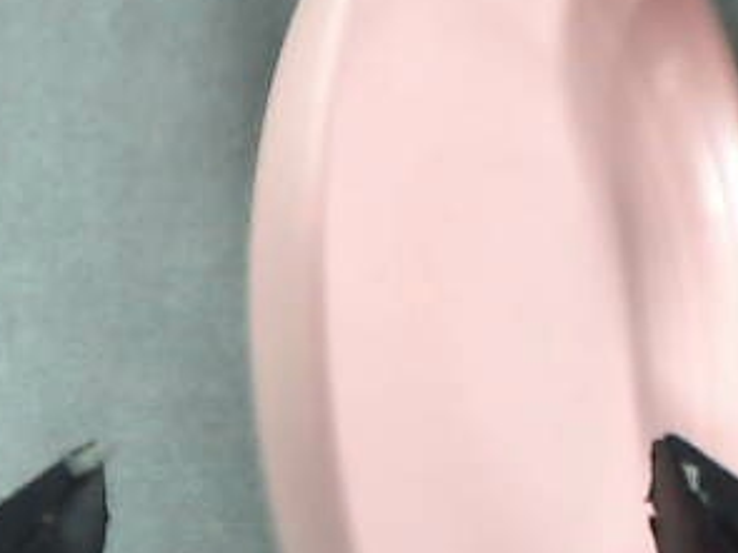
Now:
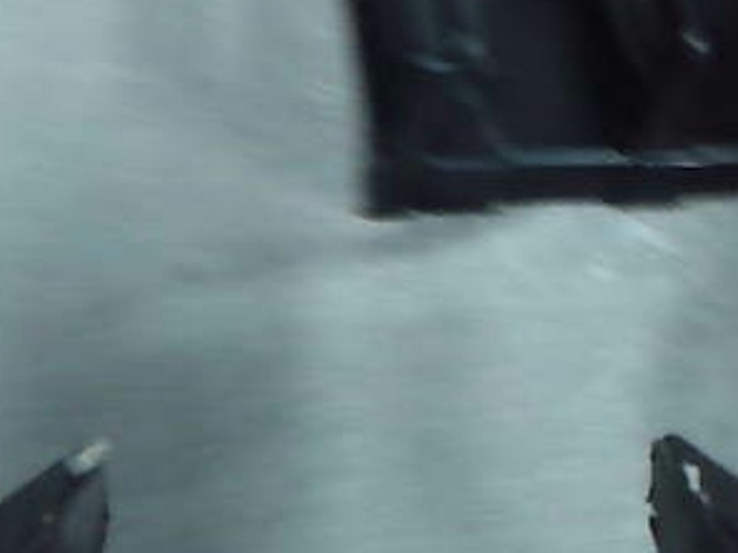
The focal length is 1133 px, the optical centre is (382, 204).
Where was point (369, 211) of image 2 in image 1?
out of view
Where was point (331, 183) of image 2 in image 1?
hidden
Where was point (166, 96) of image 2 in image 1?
[232, 408]
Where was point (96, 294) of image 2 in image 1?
out of view
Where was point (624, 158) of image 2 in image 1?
out of view
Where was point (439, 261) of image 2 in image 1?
out of view
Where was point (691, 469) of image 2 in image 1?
on the gripper
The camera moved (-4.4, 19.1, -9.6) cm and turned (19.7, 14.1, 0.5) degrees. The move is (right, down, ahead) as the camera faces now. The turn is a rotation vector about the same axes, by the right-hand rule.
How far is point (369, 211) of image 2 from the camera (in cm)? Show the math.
In image 1: out of view, so can't triangulate
Depth ≈ 34.4 cm
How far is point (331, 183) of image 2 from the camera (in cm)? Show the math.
In image 1: hidden, so can't triangulate
Depth ≈ 34.9 cm
